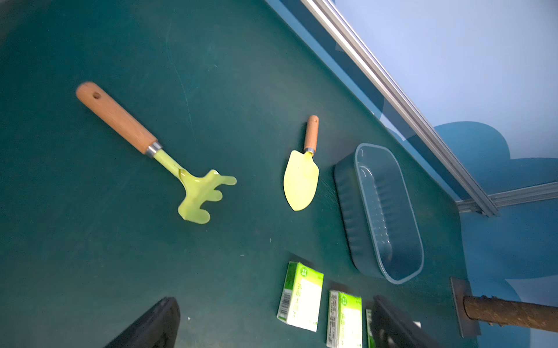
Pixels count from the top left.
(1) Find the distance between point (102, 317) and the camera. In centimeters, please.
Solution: 17.9 centimeters
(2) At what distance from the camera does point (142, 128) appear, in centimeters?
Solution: 21.7 centimeters
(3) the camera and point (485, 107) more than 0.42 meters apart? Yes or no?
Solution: Yes
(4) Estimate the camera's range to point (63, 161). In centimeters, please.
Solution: 19.0 centimeters
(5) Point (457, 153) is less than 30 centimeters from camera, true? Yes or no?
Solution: No
